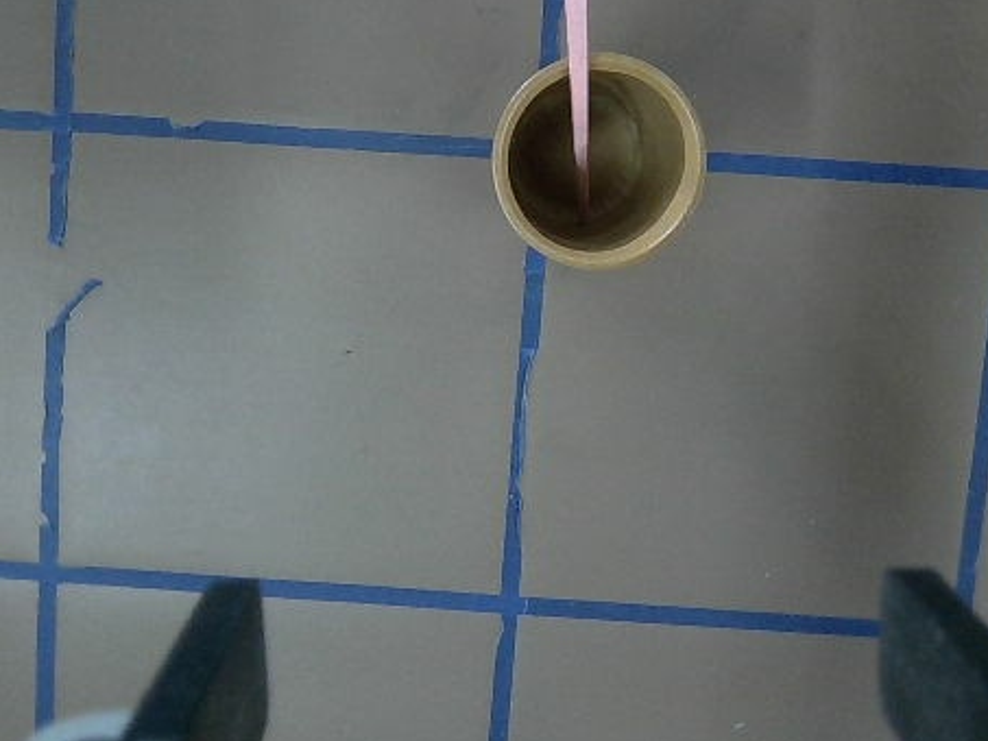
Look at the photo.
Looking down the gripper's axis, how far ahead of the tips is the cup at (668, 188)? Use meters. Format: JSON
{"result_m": 0.26}

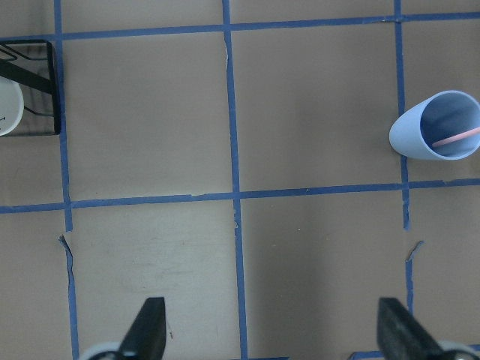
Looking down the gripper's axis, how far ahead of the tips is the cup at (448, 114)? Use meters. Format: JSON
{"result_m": 0.29}

